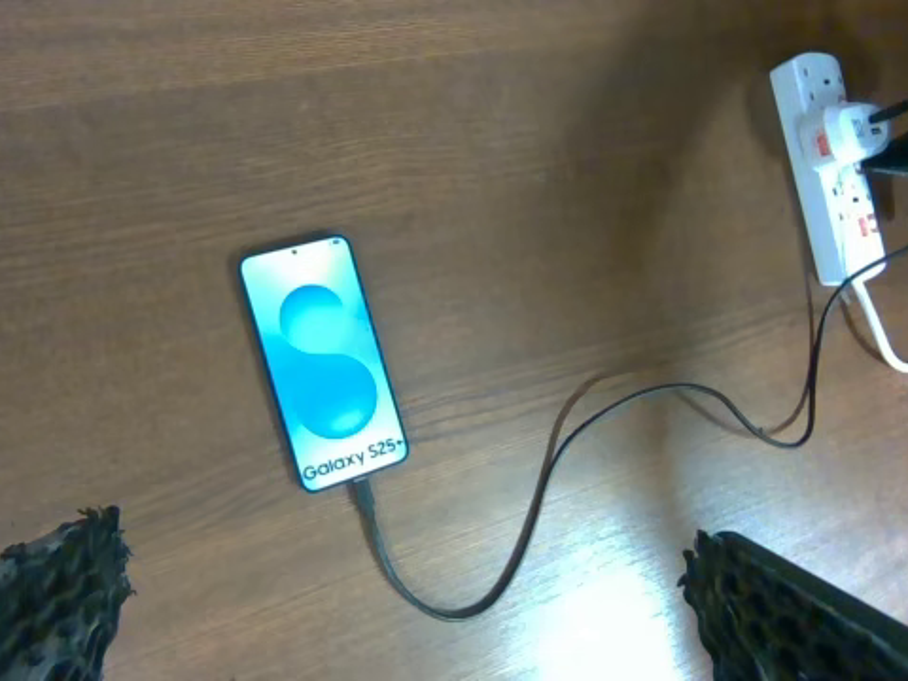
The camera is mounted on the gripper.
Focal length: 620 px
(1) How far left/right must the TCP travel to sit in line with the phone? Measure in mm. No need to be exact. Use signs: + is right.
Solution: -65
(2) Is the phone still farther away than 700 mm along the line the tool tip is pointing? True or false?
Solution: False.
